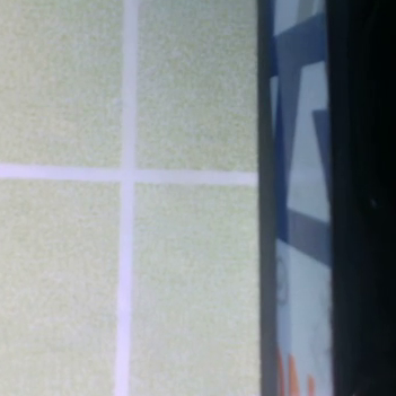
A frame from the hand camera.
How far away from the viewer does point column 13, row 307 sit?
~13.5 centimeters
Where along the depth axis is point column 150, row 192, counting from the camera?
~13.7 centimeters
I'm checking: point column 266, row 60 further than 7.8 centimeters from the camera? Answer yes or no.
yes
What distance is point column 189, row 158 from the camera at?
~13.8 centimeters
Work out how far point column 92, row 176 is from the camera's viewpoint.
~13.5 centimeters
distance point column 189, row 158 and point column 266, row 60
~2.5 centimeters
How far does point column 206, row 327 lie from the point of view of this shot?
~14.1 centimeters
